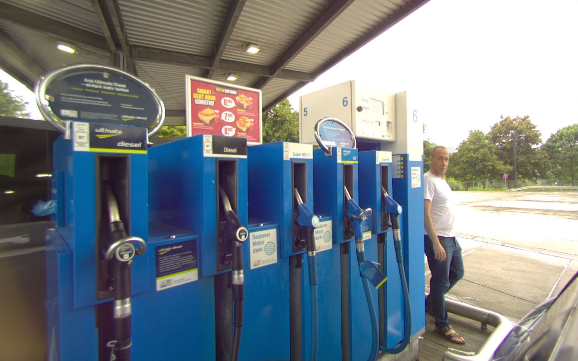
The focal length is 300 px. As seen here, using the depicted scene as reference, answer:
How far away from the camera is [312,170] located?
1.77m

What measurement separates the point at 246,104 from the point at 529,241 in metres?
8.42

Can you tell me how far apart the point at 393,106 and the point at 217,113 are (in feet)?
4.26

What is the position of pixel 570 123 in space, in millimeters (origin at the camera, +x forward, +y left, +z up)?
(50206, -47929, 8630)

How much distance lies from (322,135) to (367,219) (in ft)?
31.3

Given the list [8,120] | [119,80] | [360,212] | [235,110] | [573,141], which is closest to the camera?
[119,80]

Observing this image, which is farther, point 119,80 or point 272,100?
point 272,100

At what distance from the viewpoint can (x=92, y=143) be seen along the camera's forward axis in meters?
1.61

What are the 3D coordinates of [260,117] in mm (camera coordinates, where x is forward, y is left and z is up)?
(1613, 132, 311)

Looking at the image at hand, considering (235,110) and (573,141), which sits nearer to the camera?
(235,110)

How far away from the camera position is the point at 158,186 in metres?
2.07

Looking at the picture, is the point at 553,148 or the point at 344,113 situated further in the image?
the point at 553,148

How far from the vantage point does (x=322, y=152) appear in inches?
66.6

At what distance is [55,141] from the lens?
1.93m

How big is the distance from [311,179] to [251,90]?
0.61 meters

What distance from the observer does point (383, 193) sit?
240 centimetres

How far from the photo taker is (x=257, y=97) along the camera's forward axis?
5.04 feet

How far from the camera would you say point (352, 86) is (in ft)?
6.09

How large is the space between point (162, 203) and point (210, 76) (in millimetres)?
1293

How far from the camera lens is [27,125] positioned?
6.14 ft

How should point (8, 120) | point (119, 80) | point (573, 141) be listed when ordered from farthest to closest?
point (573, 141), point (8, 120), point (119, 80)

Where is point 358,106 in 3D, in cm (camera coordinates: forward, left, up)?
(182, -45, 41)

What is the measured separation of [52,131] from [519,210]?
1834cm
